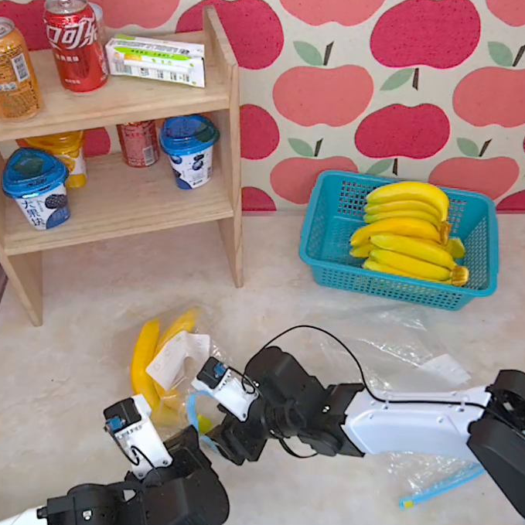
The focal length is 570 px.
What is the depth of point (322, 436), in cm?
67.4
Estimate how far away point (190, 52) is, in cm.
77.7
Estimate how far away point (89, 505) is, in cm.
54.4
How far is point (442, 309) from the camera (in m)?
1.063
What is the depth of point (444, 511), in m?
0.843
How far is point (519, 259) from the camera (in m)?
1.161
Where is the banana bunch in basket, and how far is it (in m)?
(408, 233), 1.108 m
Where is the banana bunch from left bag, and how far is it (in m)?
(406, 206), 1.113 m
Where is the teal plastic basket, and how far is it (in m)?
(333, 207), 1.202 m
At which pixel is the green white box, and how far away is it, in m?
(136, 59), 0.784 m
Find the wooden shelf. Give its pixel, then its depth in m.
(117, 203), 0.974 m
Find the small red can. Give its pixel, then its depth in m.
(139, 142), 0.962 m
